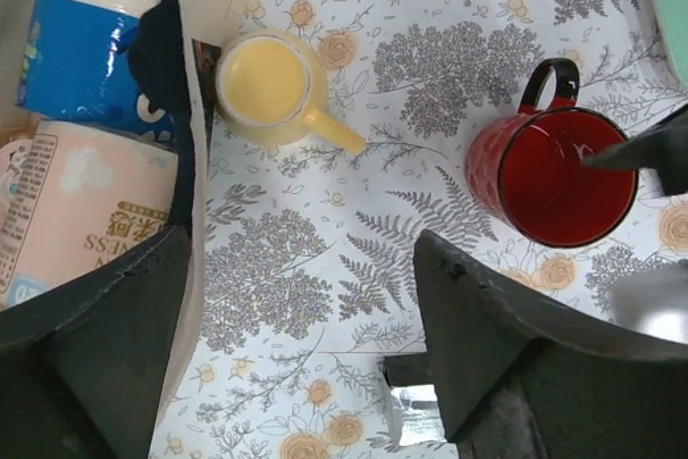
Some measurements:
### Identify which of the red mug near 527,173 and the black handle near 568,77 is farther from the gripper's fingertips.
red mug

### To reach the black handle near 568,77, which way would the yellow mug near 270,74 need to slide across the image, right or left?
right

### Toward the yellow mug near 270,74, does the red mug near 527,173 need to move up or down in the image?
up

